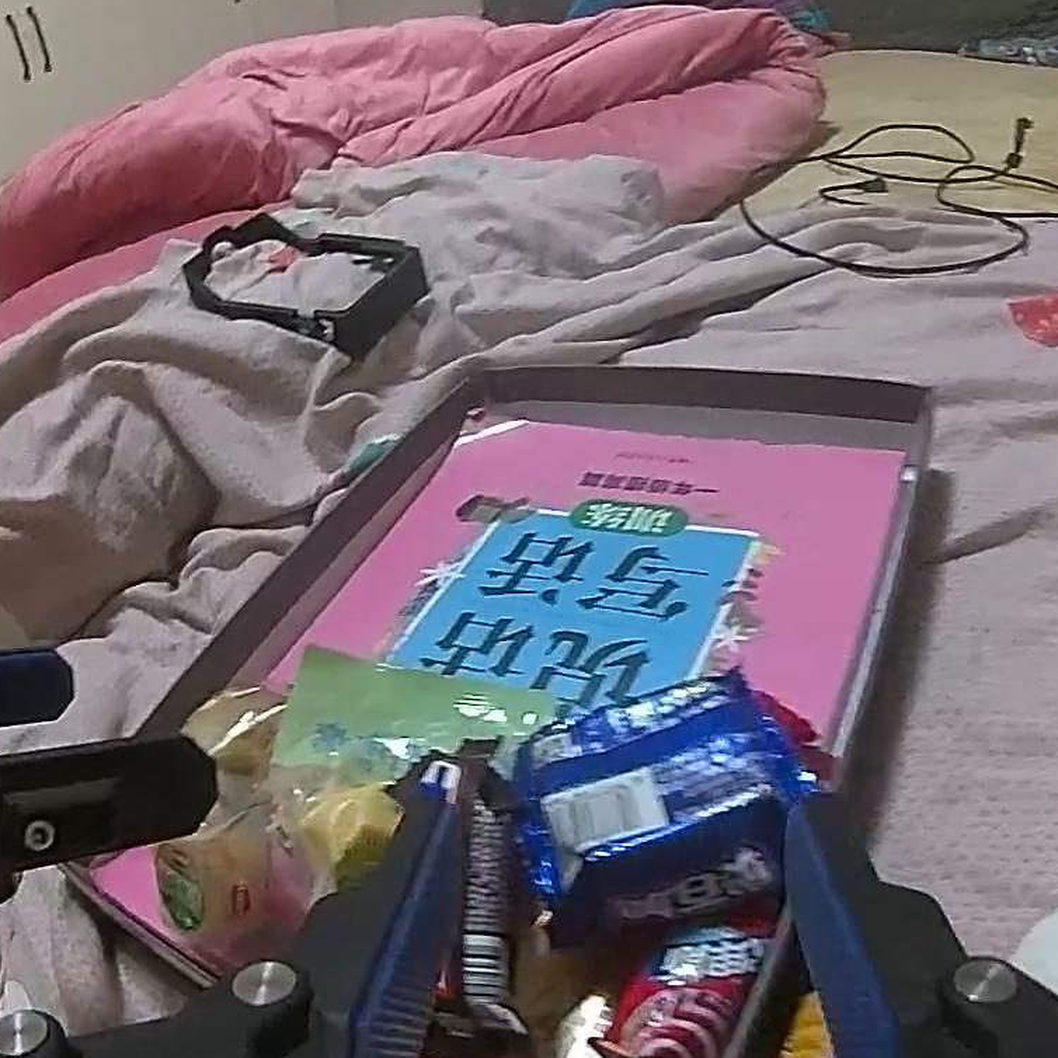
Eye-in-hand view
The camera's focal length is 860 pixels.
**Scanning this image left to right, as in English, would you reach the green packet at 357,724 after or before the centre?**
Before.

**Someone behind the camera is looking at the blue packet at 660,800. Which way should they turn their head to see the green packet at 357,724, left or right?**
Left.

